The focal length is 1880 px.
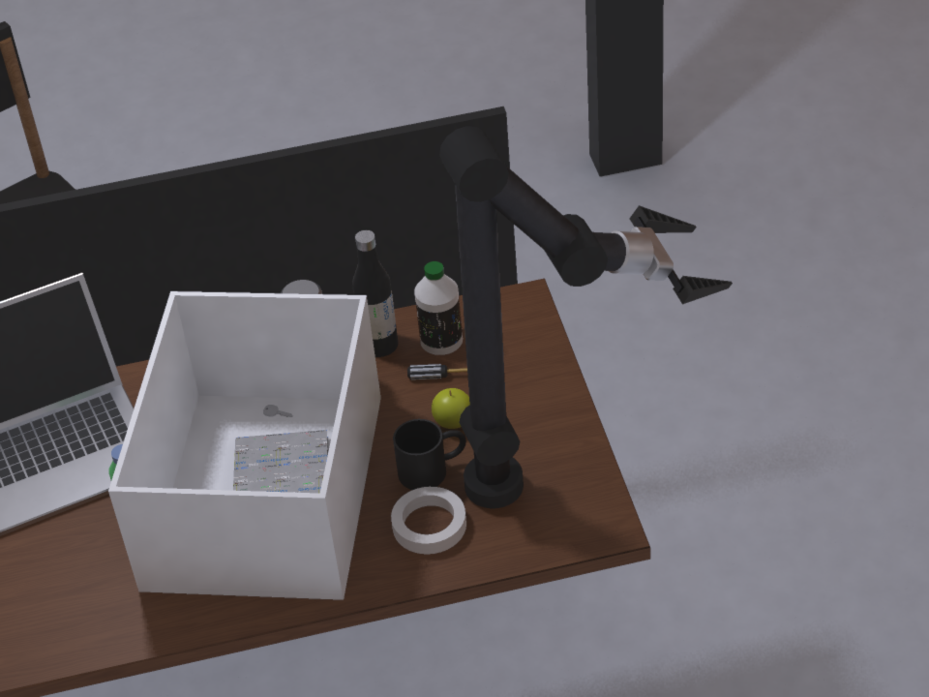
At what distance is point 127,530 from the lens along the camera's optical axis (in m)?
2.62

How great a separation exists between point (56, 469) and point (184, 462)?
0.641 feet

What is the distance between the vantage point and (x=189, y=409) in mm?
2934

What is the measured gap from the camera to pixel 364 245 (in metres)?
2.88

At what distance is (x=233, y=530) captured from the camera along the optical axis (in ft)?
8.52

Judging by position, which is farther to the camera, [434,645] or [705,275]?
[705,275]

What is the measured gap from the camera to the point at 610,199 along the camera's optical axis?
15.356 ft

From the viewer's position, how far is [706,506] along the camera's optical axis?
155.49 inches

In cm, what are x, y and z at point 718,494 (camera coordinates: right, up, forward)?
(53.6, -30.7, 397.2)

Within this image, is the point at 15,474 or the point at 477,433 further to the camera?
the point at 15,474

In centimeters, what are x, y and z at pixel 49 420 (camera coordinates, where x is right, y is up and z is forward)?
(-65.2, -11.3, 295.8)

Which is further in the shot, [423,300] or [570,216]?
[423,300]

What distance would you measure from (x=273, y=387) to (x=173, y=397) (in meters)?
0.18

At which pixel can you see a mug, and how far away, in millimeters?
[423,453], 2763 millimeters

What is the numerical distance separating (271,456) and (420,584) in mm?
336

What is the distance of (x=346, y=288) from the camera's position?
342.8 cm

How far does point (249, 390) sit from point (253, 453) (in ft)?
0.45

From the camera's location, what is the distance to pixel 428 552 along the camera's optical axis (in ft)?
8.95
